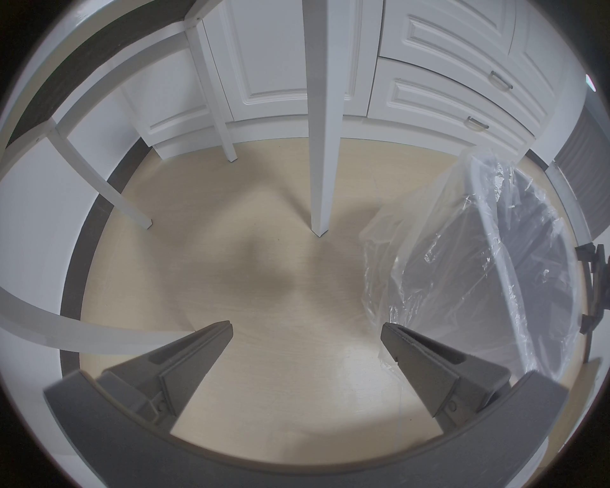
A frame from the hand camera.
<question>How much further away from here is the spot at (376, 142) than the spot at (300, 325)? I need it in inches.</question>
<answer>8.2 in</answer>
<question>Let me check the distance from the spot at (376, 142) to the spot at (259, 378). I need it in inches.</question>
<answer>27.6 in</answer>
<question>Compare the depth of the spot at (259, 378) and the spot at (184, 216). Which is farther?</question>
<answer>The spot at (184, 216)</answer>
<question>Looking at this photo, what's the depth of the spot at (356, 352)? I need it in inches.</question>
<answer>9.5 in</answer>
